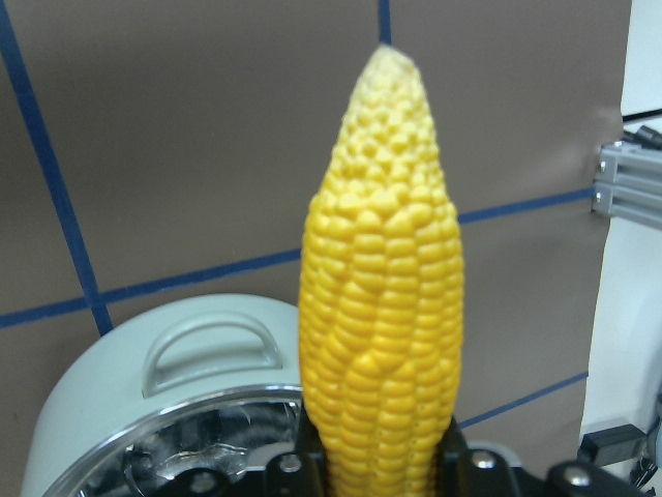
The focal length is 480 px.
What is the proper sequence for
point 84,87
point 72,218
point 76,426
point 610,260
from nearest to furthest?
1. point 76,426
2. point 84,87
3. point 72,218
4. point 610,260

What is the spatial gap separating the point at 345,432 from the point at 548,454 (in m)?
0.575

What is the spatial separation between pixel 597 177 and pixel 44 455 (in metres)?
0.489

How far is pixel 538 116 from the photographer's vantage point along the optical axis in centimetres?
41.6

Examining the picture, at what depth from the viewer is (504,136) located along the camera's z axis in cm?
41.2

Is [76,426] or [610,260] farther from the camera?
[610,260]

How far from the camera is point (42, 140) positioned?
297mm

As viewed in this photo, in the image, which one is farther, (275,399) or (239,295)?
(239,295)

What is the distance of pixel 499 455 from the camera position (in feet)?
0.381

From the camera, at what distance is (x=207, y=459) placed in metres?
0.327

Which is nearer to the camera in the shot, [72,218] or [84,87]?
[84,87]

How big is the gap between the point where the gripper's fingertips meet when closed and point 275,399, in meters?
0.106

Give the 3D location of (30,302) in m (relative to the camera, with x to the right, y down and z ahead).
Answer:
(-0.208, 0.038, 0.326)

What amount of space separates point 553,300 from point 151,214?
401 millimetres

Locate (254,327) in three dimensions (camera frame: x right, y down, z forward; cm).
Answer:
(-4.4, 4.3, 25.8)

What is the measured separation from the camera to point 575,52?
40.8 cm

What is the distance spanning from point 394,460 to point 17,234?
0.979 ft

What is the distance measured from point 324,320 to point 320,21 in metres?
0.279

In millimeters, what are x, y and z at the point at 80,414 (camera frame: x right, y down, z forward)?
(-136, 89, 254)

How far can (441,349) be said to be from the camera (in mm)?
111

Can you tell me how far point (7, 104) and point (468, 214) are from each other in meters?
0.349

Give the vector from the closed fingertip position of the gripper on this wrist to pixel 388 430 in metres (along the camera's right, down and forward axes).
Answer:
(0.001, -0.015, -0.047)

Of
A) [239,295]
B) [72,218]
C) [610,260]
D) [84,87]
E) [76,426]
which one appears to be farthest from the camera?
[610,260]

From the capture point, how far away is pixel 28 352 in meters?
0.336

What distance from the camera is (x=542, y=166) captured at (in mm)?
436

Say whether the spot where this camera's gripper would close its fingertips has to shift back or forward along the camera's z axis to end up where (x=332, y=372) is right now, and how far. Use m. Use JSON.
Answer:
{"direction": "back", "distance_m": 0.047}

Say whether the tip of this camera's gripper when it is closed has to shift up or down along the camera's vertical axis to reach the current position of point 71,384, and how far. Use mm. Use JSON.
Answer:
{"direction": "down", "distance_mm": 26}
